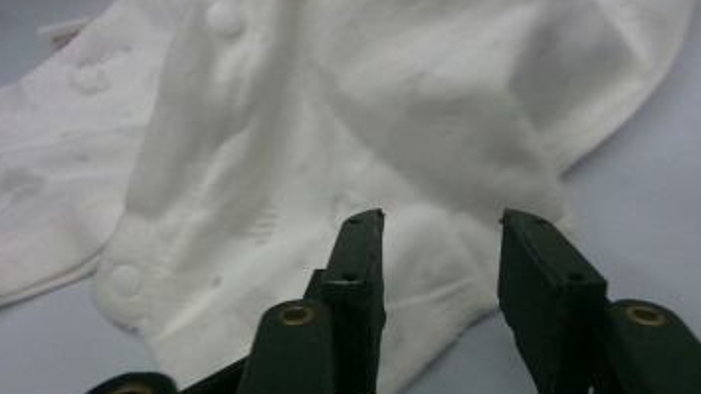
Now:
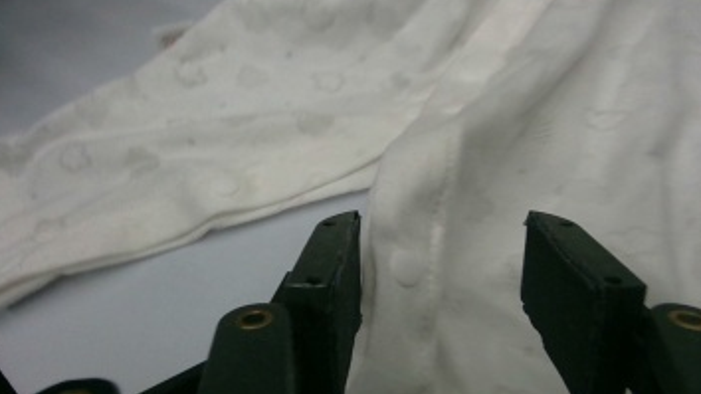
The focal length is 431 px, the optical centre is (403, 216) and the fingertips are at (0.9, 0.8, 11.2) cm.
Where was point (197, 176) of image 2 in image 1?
[87, 200]
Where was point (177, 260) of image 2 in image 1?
[62, 300]
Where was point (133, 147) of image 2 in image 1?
[13, 168]
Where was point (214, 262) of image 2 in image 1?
[106, 300]
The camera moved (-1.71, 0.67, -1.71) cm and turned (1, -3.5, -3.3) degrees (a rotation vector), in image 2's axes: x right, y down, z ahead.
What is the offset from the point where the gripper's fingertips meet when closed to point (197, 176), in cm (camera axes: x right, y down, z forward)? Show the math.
Same point in image 1: (87, 200)
Lens distortion: small
With the camera's turn undone = (87, 200) rotated by (-1, 3.5, 3.3) degrees = (127, 191)
Disparity in x = 127 - 197 = -70 px
Pixels from centre = 127 - 403 = -276 px
Depth = (focal length * move right - pixels from centre * move ahead) / disparity = (431 * (-1.71) - (-276) * (-1.71)) / (-70) = (-737.01 - 471.96) / (-70) = -1208.97 / (-70) = 17.3 cm
Right of the camera = (x - centre x) * depth / focal length = (197 - 403) * 17.3 / 431 = -8.3 cm
Down from the camera = (y - centre y) * depth / focal length = (176 - 216) * 17.3 / 431 = -1.6 cm
From the fingertips = (right, down, depth) - fingertips = (-8.3, -1.6, 17.3) - (0.9, 0.8, 11.2) = (-9.2, -2.4, 6.1) cm
Is that point where the fingertips would close? no
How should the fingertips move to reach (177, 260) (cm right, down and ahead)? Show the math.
Same point in image 1: (62, 300)
Lens distortion: small
With the camera's turn undone = (62, 300) rotated by (-1, 3.5, 3.3) degrees = (98, 286)
Disparity in x = 98 - 177 = -79 px
Pixels from centre = 98 - 403 = -305 px
Depth = (focal length * move right - pixels from centre * move ahead) / disparity = (431 * (-1.71) - (-305) * (-1.71)) / (-79) = (-737.01 - 521.55) / (-79) = -1258.56 / (-79) = 15.9 cm
Right of the camera = (x - centre x) * depth / focal length = (177 - 403) * 15.9 / 431 = -8.3 cm
Down from the camera = (y - centre y) * depth / focal length = (260 - 216) * 15.9 / 431 = 1.6 cm
From the fingertips = (right, down, depth) - fingertips = (-8.3, 1.6, 15.9) - (0.9, 0.8, 11.2) = (-9.2, 0.8, 4.7) cm
Is that point where the fingertips would close? no
